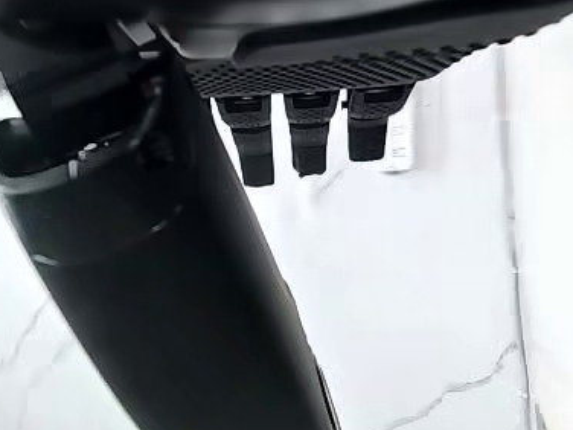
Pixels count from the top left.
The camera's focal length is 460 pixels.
The camera sees point (236, 80) at a depth of 8.3 cm.
Looking through the camera, point (558, 98) is about 42.7 cm away.
In the comparison between point (485, 160) and point (543, 130), the closer to the camera is point (543, 130).
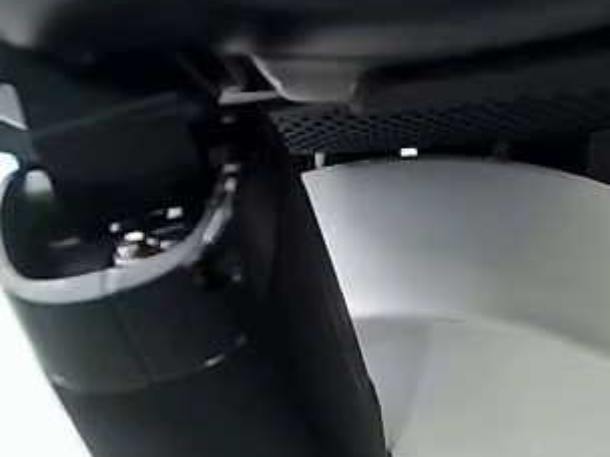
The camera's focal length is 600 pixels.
The camera sees point (227, 349) at a depth of 5.6 cm.
Looking through the camera, point (139, 263) is about 5.5 cm away.
In the comparison between point (544, 265) and point (253, 157), the closer to the camera is point (253, 157).
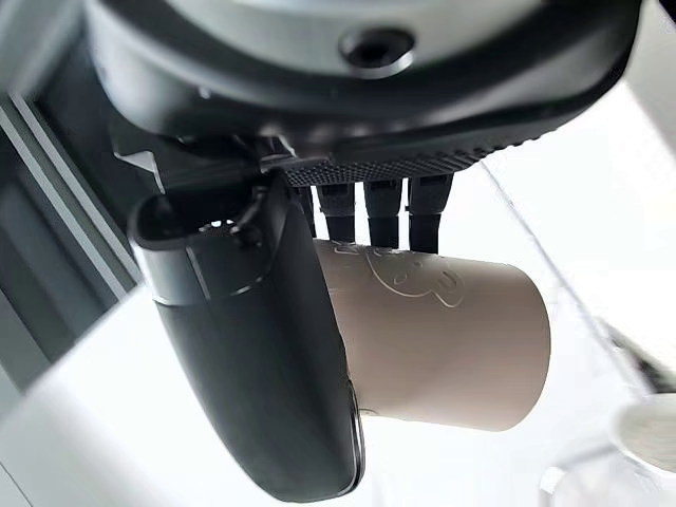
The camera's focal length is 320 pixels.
The camera sees point (105, 348) at a depth of 105.8 cm.
Looking through the camera, point (278, 290) is about 6.3 cm away.
In the comparison between point (654, 186) and point (455, 316), the closer to the camera is point (455, 316).
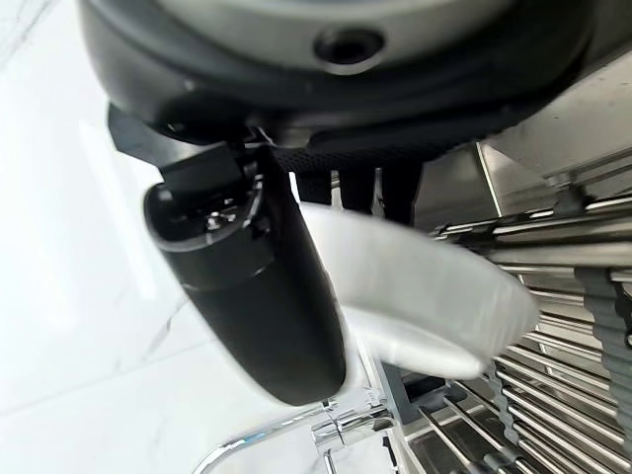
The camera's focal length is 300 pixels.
The camera sees point (271, 376) at a depth of 7.2 cm.
Looking through the camera, point (620, 276) is about 12.4 cm away.
In the comparison between point (415, 409) and point (11, 398), the closer to the camera is point (415, 409).
